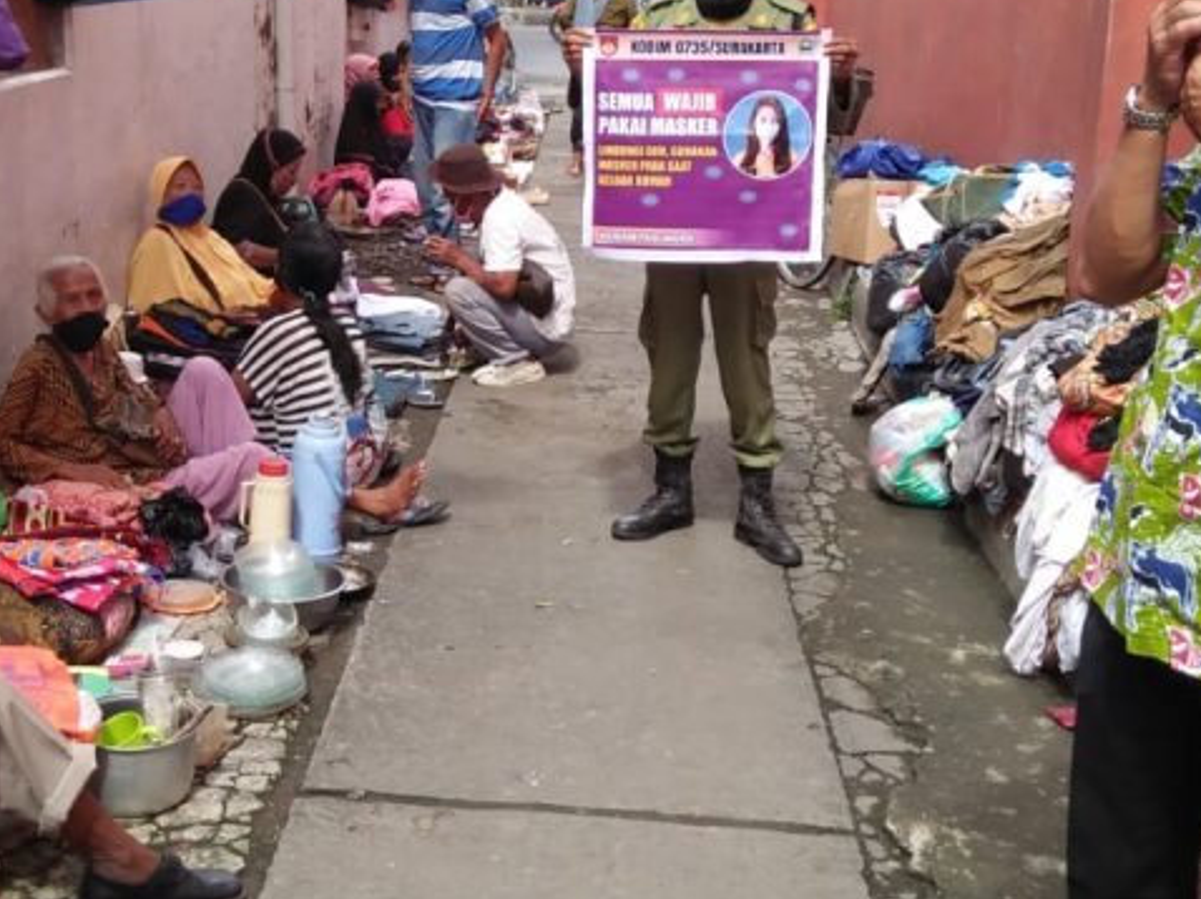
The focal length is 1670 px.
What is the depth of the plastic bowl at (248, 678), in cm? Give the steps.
Endpoints: (200, 682), (308, 682)
True size ≈ 27.1 cm
Size in the image = 308 − 200 = 108 px
Depth = focal length × true size / size in the image = 1670 × 27.1 / 108 = 419.0 cm
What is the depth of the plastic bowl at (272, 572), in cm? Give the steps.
Endpoints: (231, 573), (325, 573)
True size ≈ 26.0 cm
Size in the image = 325 − 231 = 94 px
Depth = focal length × true size / size in the image = 1670 × 26.0 / 94 = 461.9 cm
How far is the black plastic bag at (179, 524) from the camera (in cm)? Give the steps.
Endpoints: (176, 488), (176, 569)
True size ≈ 23.5 cm
Size in the image = 569 − 488 = 81 px
Depth = focal length × true size / size in the image = 1670 × 23.5 / 81 = 484.5 cm
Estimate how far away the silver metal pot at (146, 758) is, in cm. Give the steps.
Endpoints: (134, 706), (134, 819)
True size ≈ 25.1 cm
Size in the image = 819 − 706 = 113 px
Depth = focal length × true size / size in the image = 1670 × 25.1 / 113 = 370.9 cm
